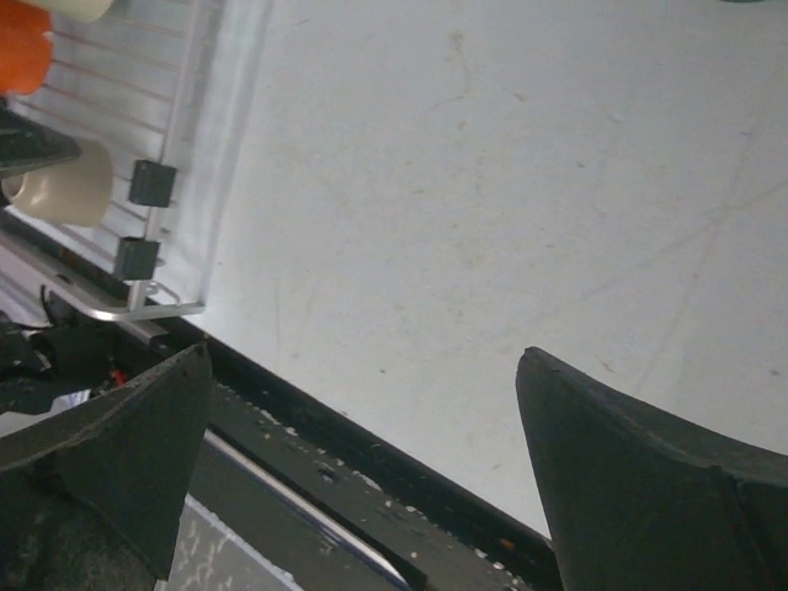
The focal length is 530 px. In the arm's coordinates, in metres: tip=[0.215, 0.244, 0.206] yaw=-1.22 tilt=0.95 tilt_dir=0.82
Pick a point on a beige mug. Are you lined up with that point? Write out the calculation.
Beige mug: at (62, 193)
Where the gripper would land if lowered straight down: (540, 303)
Error right in the picture: about -0.298 m
Error up in the picture: about 0.071 m
Picture right, in the arm's axes = (cos(yaw), sin(yaw)) = (cos(-1.22), sin(-1.22)) = (0.344, -0.939)
Picture up, in the arm's axes = (-sin(yaw), cos(yaw)) = (0.939, 0.344)
Move = error right * picture right + error up * picture up = -0.298 * (0.344, -0.939) + 0.071 * (0.939, 0.344) = (-0.036, 0.304) m
New position = tip + move = (0.215, 0.244) + (-0.036, 0.304) = (0.179, 0.548) m
Distance to move = sqrt((-0.036)^2 + 0.304^2) = 0.306 m
Lined up (within 0.02 m)? 0.306 >= 0.02, so no
